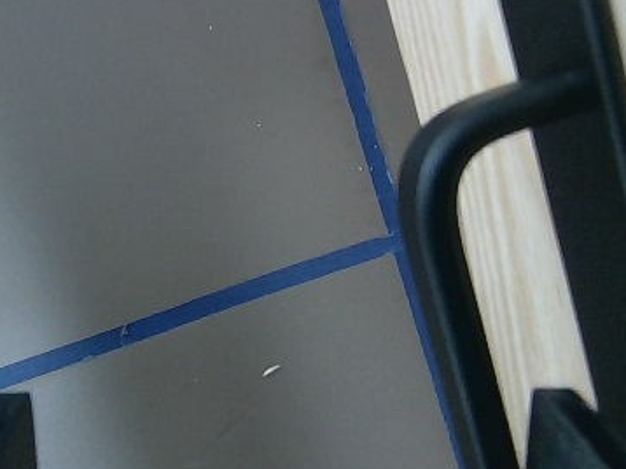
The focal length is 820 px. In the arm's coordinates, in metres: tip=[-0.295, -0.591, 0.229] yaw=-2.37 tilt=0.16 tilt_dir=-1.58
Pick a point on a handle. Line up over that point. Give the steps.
Handle: pixel (452, 251)
Where the gripper would land: (202, 248)
Offset right in the picture ≈ 0.027 m
Offset up in the picture ≈ 0.034 m
Picture right, in the arm's axes = (cos(yaw), sin(yaw)) = (cos(-2.37), sin(-2.37)) = (-0.717, -0.697)
Picture up, in the arm's axes = (-sin(yaw), cos(yaw)) = (0.697, -0.717)
Move = offset right × picture right + offset up × picture up = 0.027 × (-0.717, -0.697) + 0.034 × (0.697, -0.717) = (0.004, -0.043) m
New position = tip + move = (-0.295, -0.591) + (0.004, -0.043) = (-0.291, -0.634) m
Distance to move = √(0.004² + (-0.043)²) = 0.043 m
Lined up before the move (within 0.02 m)? 0.043 ≥ 0.02, so no
